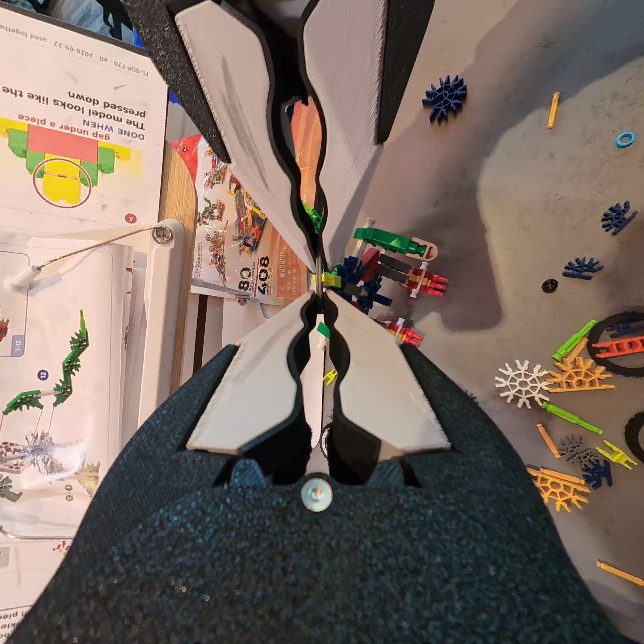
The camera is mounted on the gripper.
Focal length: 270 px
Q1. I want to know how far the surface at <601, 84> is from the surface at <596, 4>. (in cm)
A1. 6.2 centimetres.

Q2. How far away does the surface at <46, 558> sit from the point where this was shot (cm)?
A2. 17.8 centimetres.

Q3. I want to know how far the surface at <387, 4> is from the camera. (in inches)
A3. 3.0 inches.

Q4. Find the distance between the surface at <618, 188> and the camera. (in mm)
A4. 196 millimetres.

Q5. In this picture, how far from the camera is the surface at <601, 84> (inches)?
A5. 7.9 inches.

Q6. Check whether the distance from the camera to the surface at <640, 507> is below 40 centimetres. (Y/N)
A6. Y.

